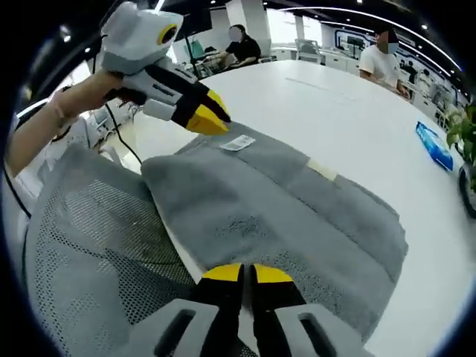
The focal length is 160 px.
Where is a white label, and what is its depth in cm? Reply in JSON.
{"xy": [238, 143], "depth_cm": 23.1}
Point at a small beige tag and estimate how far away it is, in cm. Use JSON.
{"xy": [321, 169], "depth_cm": 17.9}
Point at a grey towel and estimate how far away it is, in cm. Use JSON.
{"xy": [268, 216], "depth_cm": 15.3}
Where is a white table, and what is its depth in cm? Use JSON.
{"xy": [349, 119], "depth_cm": 27.1}
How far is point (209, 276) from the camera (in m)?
0.080
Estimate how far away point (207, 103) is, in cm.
16.9
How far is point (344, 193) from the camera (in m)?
0.154
